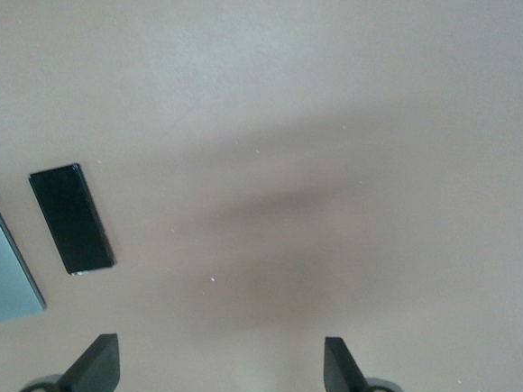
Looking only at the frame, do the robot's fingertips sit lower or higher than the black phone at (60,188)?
lower
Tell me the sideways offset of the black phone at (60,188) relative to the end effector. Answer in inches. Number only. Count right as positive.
-9.7
